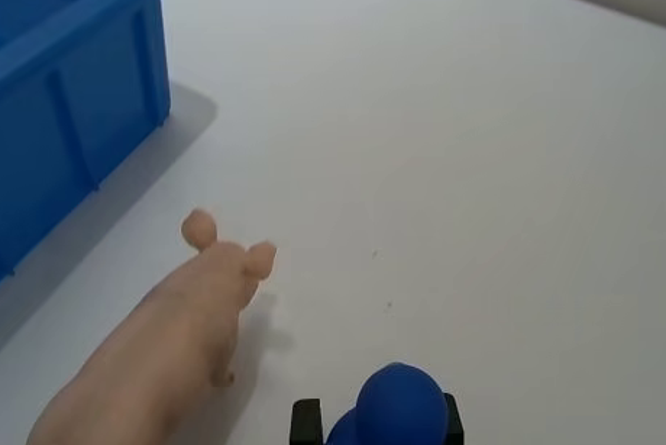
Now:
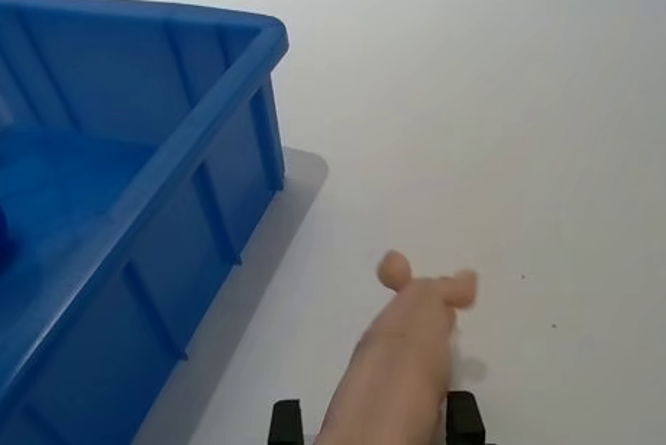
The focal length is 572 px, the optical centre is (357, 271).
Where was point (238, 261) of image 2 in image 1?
[96, 188]
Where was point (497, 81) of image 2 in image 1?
[409, 64]
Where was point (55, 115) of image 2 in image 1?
out of view
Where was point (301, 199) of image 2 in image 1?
[180, 139]
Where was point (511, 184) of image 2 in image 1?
[393, 164]
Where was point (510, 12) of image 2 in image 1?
[441, 0]
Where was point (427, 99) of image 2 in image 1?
[336, 66]
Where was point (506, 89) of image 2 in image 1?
[415, 73]
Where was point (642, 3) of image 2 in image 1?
[566, 20]
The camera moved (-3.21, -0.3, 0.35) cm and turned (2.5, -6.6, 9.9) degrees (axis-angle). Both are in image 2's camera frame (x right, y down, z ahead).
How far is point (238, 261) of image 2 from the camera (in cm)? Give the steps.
Match in image 1: (96, 188)
Lens distortion: small
Corrected for the turn = (96, 188) rotated by (-2.5, 6.6, -9.9) degrees = (165, 255)
Disparity in x = 165 - 238 = -73 px
Pixels from centre = 165 - 357 = -192 px
Depth = (focal length * move right - pixels from centre * move ahead) / disparity = (572 * (-3.21) - (-192) * 0.35) / (-73) = (-1836.12 - (-67.2)) / (-73) = -1768.92 / (-73) = 24.2 cm
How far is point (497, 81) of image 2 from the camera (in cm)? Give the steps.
Match in image 1: (409, 64)
Lens distortion: small
Corrected for the turn = (409, 64) rotated by (-2.5, 6.6, -9.9) degrees = (440, 78)
Disparity in x = 440 - 497 = -57 px
Pixels from centre = 440 - 357 = 83 px
Depth = (focal length * move right - pixels from centre * move ahead) / disparity = (572 * (-3.21) - 83 * 0.35) / (-57) = (-1836.12 - 29.05) / (-57) = -1865.17 / (-57) = 32.7 cm
